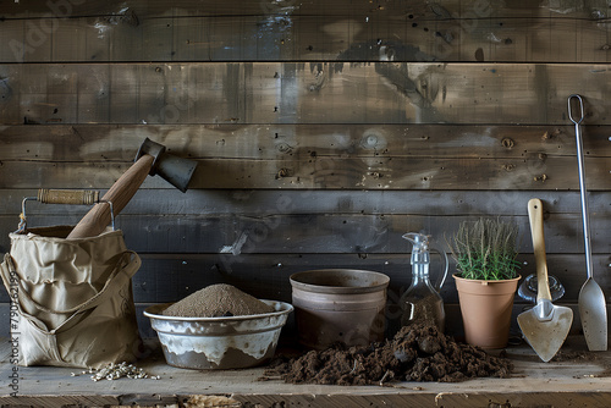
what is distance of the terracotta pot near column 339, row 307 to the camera 1.52 m.
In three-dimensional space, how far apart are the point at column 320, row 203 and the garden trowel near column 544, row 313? 0.50 m.
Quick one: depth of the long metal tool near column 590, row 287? 1.64 m.
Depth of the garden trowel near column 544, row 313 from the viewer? 1.58 m.
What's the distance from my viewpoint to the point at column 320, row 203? 1.71 m.
